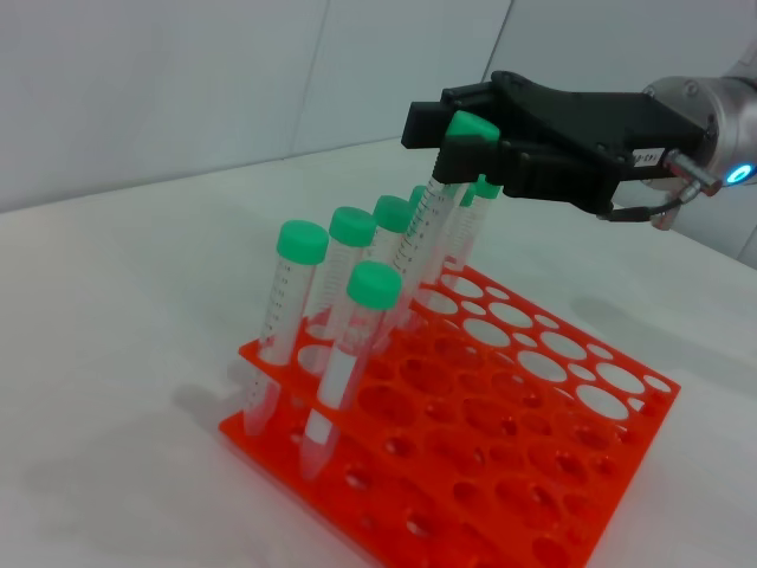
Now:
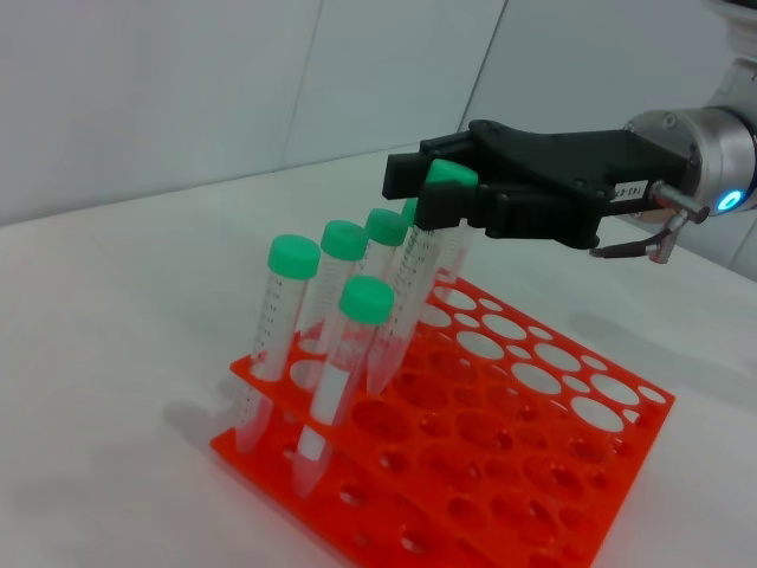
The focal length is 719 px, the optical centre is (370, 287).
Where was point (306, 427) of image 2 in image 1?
[314, 411]
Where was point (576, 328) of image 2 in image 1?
[583, 317]
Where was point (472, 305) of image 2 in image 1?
[479, 293]
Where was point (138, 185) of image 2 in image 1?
[148, 170]
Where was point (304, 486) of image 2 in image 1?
[311, 469]
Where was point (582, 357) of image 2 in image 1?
[588, 346]
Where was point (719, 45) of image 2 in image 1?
[731, 34]
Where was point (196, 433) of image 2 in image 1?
[205, 416]
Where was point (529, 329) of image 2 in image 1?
[535, 317]
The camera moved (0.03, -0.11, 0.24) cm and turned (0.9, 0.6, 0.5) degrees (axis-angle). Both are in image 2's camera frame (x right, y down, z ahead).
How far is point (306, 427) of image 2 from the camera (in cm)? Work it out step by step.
Match in image 1: (314, 411)
Lens distortion: small
With the camera's turn undone = (314, 411) rotated by (-0.9, -0.6, -0.5) degrees = (307, 423)
Disparity in y = 423 - 427 = -4 px, too small to triangulate
Depth by eye ≈ 31.2 cm
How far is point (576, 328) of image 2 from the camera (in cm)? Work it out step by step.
Match in image 1: (583, 317)
Lens distortion: small
With the camera's turn undone = (583, 317) rotated by (-0.9, -0.6, -0.5) degrees = (575, 326)
Disparity in y = 326 - 328 = -2 px, too small to triangulate
Depth by eye ≈ 60.1 cm
